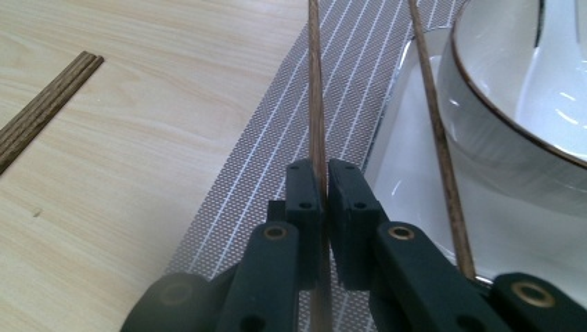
**Estimate how far from the lens the white bowl at (511, 104) is. Round it.**
Depth: 14 cm.

**Between the spot at (182, 199) and the spot at (373, 67), how much farther out is the latter? Round it.**
The spot at (373, 67) is 3 cm farther back.

**Give the depth of the spot at (276, 157) relative to the camera. Round it.**
The camera is 18 cm from the spot at (276, 157).

**How much further away from here is the spot at (162, 82) than the spot at (572, 228)? Round it.**
Close to 7 cm.

**How far away from the viewer does the white plate at (407, 180) sit? Round it.**
16 cm or so.

**What's the camera's distance to the spot at (213, 219)? Round it.**
Depth: 16 cm.

